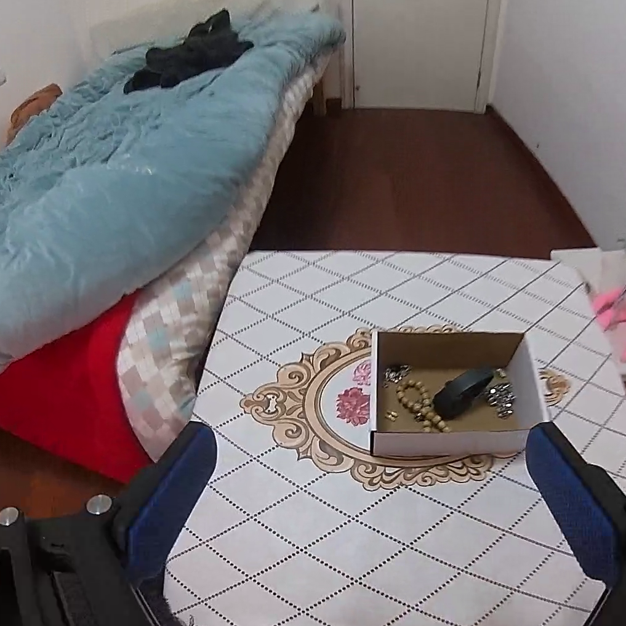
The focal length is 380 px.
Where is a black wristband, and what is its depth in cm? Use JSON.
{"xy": [456, 397], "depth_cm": 38.6}
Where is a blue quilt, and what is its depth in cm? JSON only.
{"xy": [114, 183], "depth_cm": 44.9}
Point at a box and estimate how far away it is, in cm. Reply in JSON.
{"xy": [435, 358], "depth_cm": 44.5}
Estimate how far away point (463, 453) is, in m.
0.386
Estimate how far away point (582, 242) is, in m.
1.274
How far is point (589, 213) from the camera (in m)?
1.209
